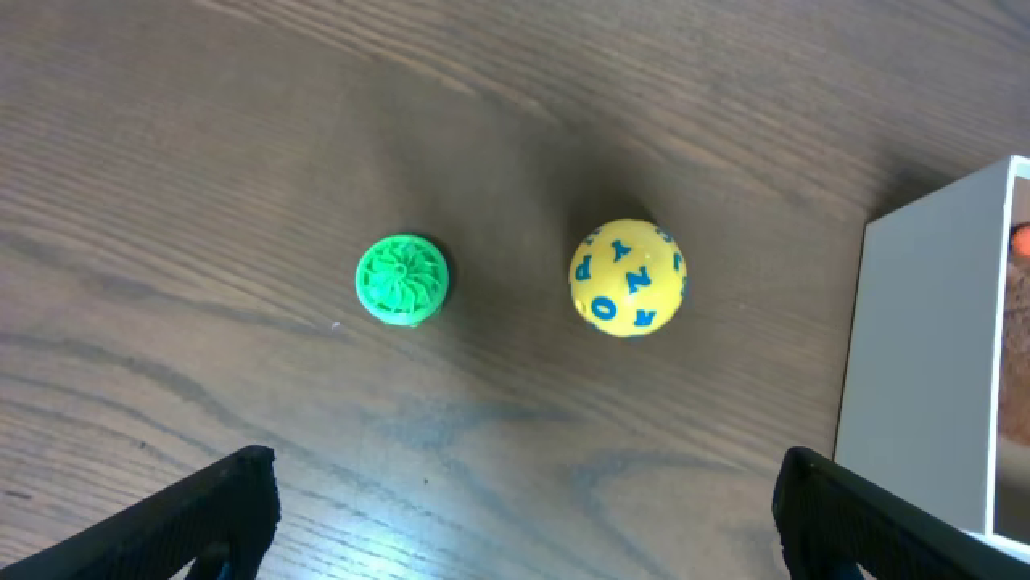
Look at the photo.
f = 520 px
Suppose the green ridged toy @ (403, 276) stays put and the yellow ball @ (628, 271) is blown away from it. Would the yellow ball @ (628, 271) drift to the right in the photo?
Yes

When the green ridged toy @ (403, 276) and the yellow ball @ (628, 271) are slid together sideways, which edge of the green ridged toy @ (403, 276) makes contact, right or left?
Right

